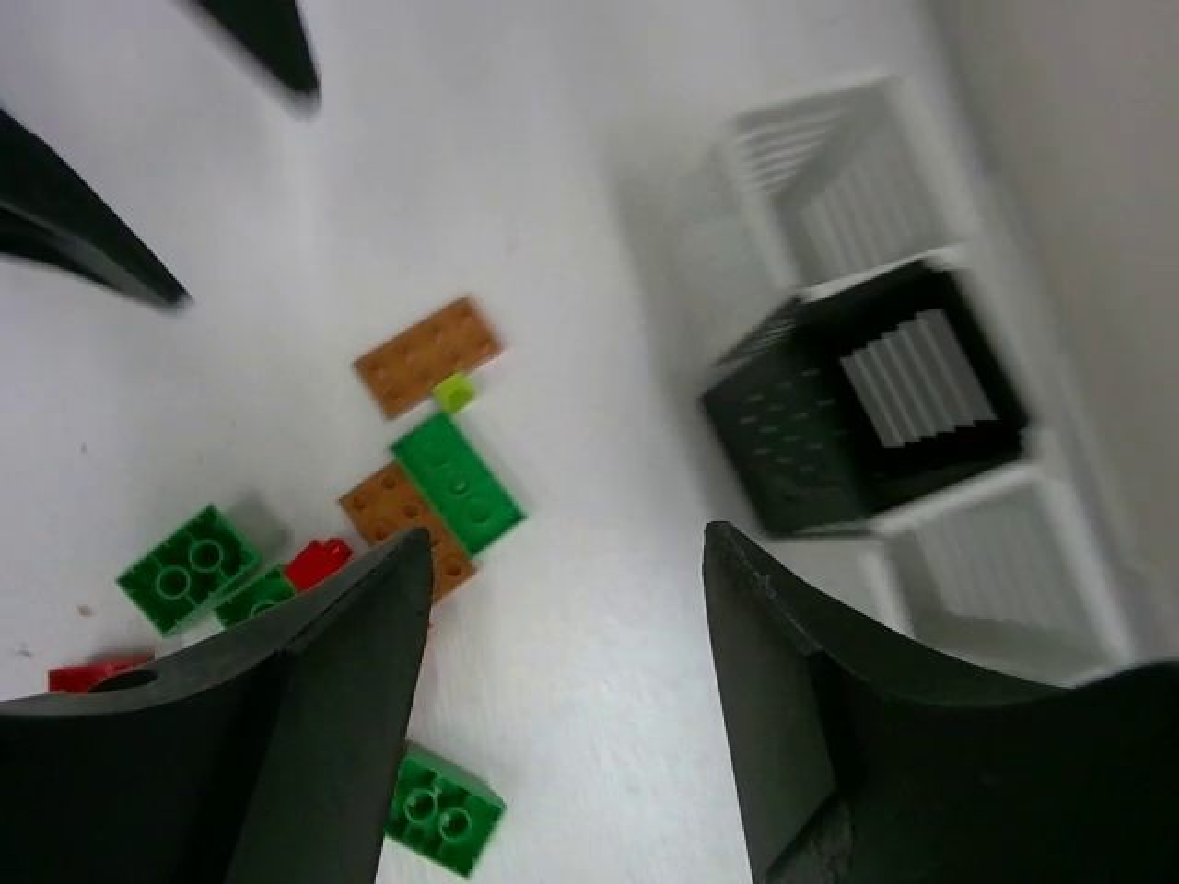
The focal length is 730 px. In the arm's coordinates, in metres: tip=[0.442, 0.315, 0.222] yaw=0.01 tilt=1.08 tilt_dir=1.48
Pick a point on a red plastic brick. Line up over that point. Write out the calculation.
Red plastic brick: pixel (321, 557)
Where the gripper would land: (503, 572)
Error right in the image ≈ -0.076 m
Error up in the image ≈ 0.006 m
Image right, in the arm's axes = (cos(yaw), sin(yaw)) = (cos(0.01), sin(0.01)) = (1.000, 0.010)
Image up, in the arm's axes = (-sin(yaw), cos(yaw)) = (-0.010, 1.000)
Move = error right × image right + error up × image up = -0.076 × (1.000, 0.010) + 0.006 × (-0.010, 1.000) = (-0.076, 0.005) m
Target = tip + move = (0.442, 0.315) + (-0.076, 0.005) = (0.366, 0.320) m
Length of the move = √((-0.076)² + 0.005²) = 0.076 m
Lined up already (within 0.02 m)? 0.076 ≥ 0.02, so no
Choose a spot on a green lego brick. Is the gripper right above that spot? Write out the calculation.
Green lego brick: pixel (203, 562)
Where the gripper would land: (503, 572)
Error right in the image ≈ -0.125 m
Error up in the image ≈ 0.003 m
Image right, in the arm's axes = (cos(yaw), sin(yaw)) = (cos(0.01), sin(0.01)) = (1.000, 0.010)
Image up, in the arm's axes = (-sin(yaw), cos(yaw)) = (-0.010, 1.000)
Move = error right × image right + error up × image up = -0.125 × (1.000, 0.010) + 0.003 × (-0.010, 1.000) = (-0.125, 0.002) m
Target = tip + move = (0.442, 0.315) + (-0.125, 0.002) = (0.317, 0.317) m
Length of the move = √((-0.125)² + 0.002²) = 0.125 m
Lined up (within 0.02 m)? 0.125 ≥ 0.02, so no
